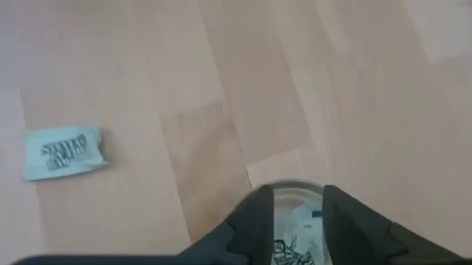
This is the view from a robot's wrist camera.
1. Compute the depth of the green-and-white Stevia sachet located at (62, 154) in camera coordinates. In mm, please.
192 mm.
2. Which way is the green-and-white Stevia sachet located at (62, 154) from the gripper, left or right?
Left.
